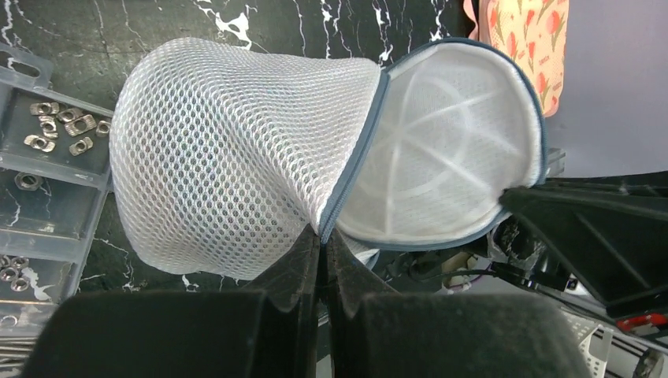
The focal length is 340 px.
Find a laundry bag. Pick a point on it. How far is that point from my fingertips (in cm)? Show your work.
Where the fingertips would meet: at (322, 232), depth ≈ 14.9 cm
Laundry bag: at (268, 143), depth ≈ 13.8 cm
Forward = object depth − fingertip depth = 13.8 − 14.9 = -1.1 cm
Right of the fingertips ≈ -2.2 cm
Down from the fingertips ≈ -3.7 cm
Straight-line distance = √(forward² + right² + down²) = √((-1.1)² + (-2.2)² + (-3.7)²) = 4.4 cm
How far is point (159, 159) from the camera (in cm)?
14.7
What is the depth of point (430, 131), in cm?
21.0
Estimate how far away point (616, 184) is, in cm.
18.4
